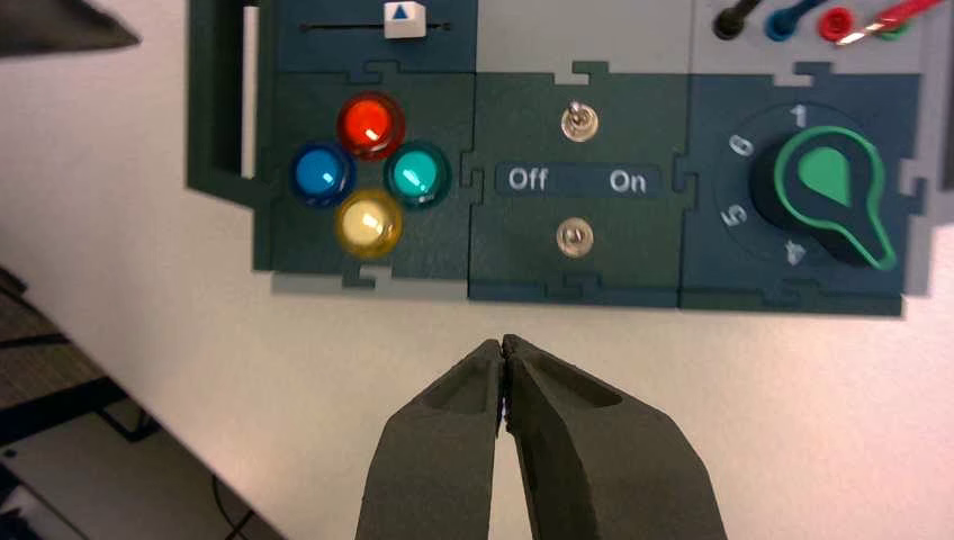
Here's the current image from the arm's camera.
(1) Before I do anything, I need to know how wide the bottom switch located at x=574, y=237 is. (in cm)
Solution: 1.7 centimeters.
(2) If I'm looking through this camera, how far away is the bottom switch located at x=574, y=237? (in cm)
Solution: 22.3 centimeters.
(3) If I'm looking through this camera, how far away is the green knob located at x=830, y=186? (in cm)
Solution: 19.4 centimeters.
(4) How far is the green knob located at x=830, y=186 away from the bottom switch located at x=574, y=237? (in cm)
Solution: 10.6 centimeters.
